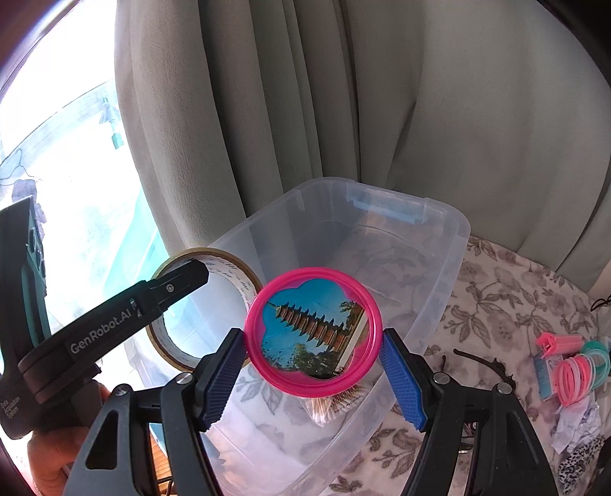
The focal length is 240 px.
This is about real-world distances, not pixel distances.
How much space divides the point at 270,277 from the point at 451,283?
21.0 cm

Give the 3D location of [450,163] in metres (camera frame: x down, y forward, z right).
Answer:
(-0.180, 0.318, 0.240)

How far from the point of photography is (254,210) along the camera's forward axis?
0.890 feet

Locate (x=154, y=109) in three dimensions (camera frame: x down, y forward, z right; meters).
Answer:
(-0.137, 0.134, -0.134)

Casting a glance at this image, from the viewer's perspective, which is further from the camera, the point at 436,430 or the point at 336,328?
the point at 336,328

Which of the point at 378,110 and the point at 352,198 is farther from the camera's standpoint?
the point at 378,110

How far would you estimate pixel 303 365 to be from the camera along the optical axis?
10.8cm

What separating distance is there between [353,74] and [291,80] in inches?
5.78

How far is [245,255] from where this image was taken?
25.0cm

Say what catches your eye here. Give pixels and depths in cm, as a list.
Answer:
- dark hair clip (485,362): 22.5 cm
- round pink-rimmed case (313,332): 11.5 cm
- floral cloth (496,305): 28.1 cm

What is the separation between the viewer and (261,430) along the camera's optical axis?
0.23m

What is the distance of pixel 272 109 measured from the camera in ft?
0.86

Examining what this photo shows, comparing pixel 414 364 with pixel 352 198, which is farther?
pixel 352 198

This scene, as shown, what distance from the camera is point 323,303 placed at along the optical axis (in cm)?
11.9

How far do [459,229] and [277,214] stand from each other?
19.6cm

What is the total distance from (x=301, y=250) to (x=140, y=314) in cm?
25.2

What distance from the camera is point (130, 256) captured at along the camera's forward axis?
0.81 m

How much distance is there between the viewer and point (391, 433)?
0.659 feet
